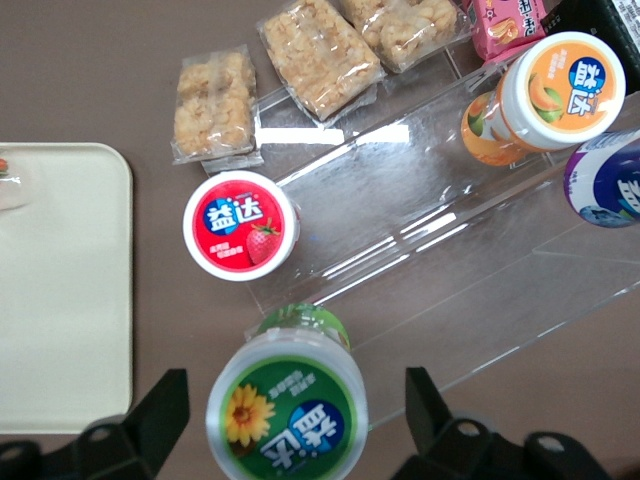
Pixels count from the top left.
Input: Which is closer to where the photo was taken from, pixel (x=388, y=427) or the green flower label at (x=287, y=412)?
Output: The closer one is the green flower label at (x=287, y=412).
Input: Estimate the camera's range to pixel (x=233, y=395).
Output: Depth: 12.6 cm.
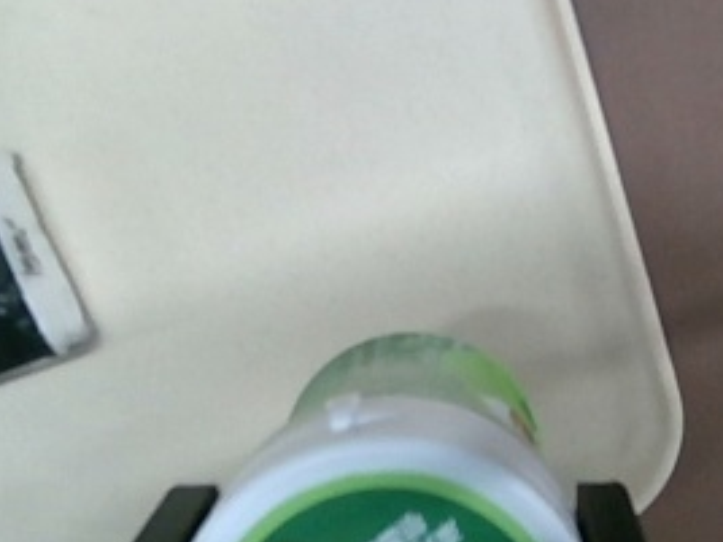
Input: Which is closer to where the photo was taken from, pixel (x=557, y=12) or pixel (x=117, y=500)?
Output: The closer one is pixel (x=557, y=12).
Input: Estimate the camera's range to pixel (x=438, y=82).
Output: Depth: 26.7 cm.
